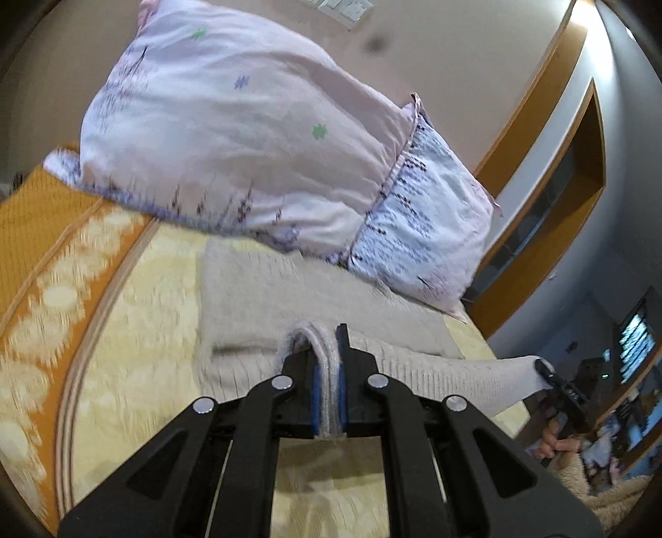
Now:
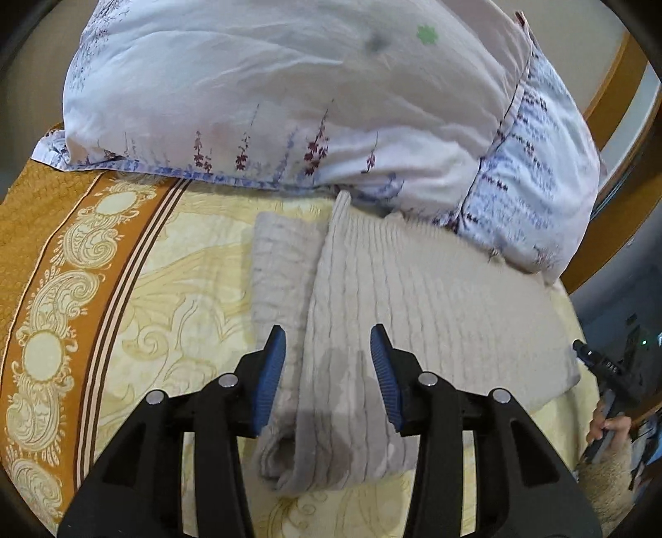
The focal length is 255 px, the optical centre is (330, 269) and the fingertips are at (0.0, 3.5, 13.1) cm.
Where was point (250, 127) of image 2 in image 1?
[209, 187]
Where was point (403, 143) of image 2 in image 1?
[301, 203]
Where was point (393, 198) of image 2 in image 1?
[294, 240]
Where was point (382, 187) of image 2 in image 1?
[286, 233]
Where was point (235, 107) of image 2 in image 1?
[202, 174]
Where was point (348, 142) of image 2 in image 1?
[264, 202]
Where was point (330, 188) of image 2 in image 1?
[252, 232]
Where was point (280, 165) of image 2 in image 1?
[223, 214]
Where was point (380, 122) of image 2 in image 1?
[286, 189]
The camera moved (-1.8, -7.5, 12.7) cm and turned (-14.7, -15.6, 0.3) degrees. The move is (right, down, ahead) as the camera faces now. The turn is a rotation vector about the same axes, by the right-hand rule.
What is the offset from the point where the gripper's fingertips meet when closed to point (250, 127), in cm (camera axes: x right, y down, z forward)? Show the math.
In image 1: (209, 187)
Lens distortion: too large to triangulate
Depth by eye ≈ 17.4 cm
Right of the camera ≈ -6.4 cm
Down from the camera ≈ -11.4 cm
Offset = (right, down, depth) − fingertips = (-6.4, -11.4, 17.4) − (0.0, 3.5, 13.1) = (-6.4, -14.9, 4.3) cm
Would the fingertips close on that exact spot? no
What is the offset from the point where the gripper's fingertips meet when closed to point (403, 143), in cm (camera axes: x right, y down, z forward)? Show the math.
In image 1: (301, 203)
Lens distortion: too large to triangulate
Depth by eye ≈ 23.0 cm
Right of the camera ≈ 7.5 cm
Down from the camera ≈ -12.9 cm
Offset = (right, down, depth) − fingertips = (7.5, -12.9, 23.0) − (0.0, 3.5, 13.1) = (7.5, -16.4, 9.9) cm
Would the fingertips close on that exact spot? no
